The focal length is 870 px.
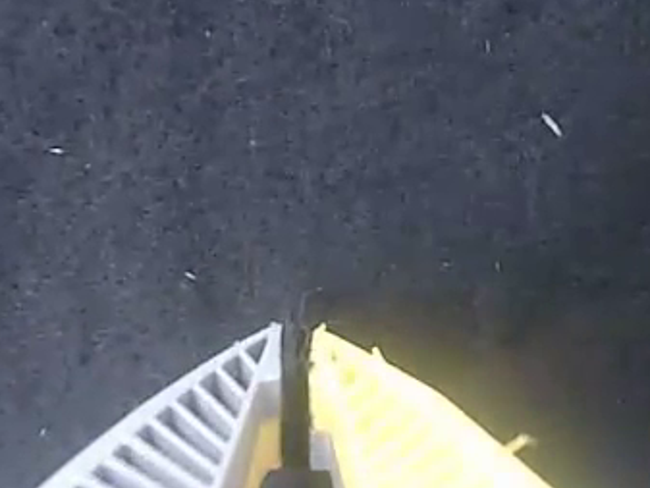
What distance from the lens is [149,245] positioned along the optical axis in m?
0.14

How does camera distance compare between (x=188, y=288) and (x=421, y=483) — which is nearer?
(x=421, y=483)

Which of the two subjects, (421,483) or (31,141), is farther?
(31,141)

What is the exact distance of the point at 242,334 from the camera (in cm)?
13.7

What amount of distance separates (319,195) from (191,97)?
0.03 meters

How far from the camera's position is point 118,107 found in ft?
0.46

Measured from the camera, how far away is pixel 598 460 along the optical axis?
13.1 centimetres

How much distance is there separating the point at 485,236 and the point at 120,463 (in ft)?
0.21

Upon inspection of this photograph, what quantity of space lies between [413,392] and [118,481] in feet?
0.12

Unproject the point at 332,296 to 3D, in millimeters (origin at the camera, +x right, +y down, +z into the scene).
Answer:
(1, 8, 136)

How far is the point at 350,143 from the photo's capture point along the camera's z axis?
137mm

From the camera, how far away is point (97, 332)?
14.0 cm

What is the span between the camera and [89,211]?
0.14 meters

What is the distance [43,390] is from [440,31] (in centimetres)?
8.3

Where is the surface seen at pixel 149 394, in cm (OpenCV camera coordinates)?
(-2.7, 2.3, 13.8)

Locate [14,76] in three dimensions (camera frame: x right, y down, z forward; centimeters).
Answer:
(-4.9, -2.7, 14.3)

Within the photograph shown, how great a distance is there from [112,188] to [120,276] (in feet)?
0.05

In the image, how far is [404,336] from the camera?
135 mm

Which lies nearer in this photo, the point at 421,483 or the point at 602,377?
the point at 421,483

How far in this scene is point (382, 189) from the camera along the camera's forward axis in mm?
136

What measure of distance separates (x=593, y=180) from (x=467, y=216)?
2.0 cm
